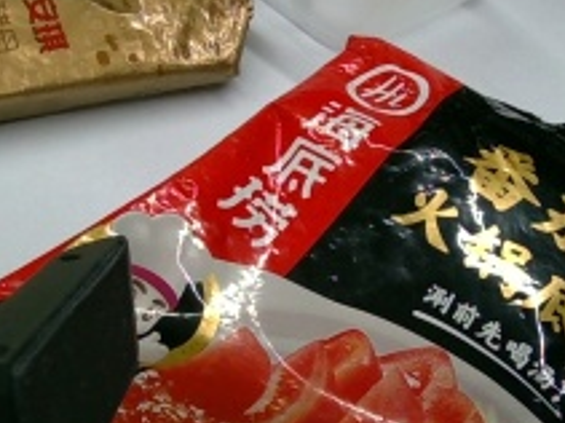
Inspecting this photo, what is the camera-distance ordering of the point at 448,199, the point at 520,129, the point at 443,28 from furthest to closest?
1. the point at 443,28
2. the point at 520,129
3. the point at 448,199

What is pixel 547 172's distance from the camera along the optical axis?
0.554ft

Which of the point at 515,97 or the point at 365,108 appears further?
the point at 515,97

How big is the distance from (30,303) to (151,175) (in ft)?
0.422

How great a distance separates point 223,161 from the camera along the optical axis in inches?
6.41

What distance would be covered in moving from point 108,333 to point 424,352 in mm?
83

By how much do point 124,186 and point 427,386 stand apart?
114mm

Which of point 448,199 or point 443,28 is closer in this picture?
point 448,199

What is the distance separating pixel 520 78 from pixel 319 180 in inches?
6.39

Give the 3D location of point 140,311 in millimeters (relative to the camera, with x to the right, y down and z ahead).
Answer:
(-32, 23, 134)

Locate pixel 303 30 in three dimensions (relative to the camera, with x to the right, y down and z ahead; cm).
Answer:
(1.0, -8.2, 26.7)

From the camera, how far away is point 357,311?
0.469ft

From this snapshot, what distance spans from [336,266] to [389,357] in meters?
0.027

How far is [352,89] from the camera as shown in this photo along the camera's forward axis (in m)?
0.191

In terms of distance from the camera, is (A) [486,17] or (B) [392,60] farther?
(A) [486,17]

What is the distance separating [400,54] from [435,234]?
0.079 m

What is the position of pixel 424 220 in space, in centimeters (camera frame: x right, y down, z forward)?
(3.8, 0.3, 15.6)

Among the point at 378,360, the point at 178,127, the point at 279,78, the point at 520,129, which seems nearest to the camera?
the point at 378,360

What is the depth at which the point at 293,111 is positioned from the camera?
0.592 feet

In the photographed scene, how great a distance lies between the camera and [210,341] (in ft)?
0.439

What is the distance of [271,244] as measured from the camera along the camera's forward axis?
0.153 meters

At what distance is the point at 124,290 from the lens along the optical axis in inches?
3.45

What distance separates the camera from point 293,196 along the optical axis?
162mm
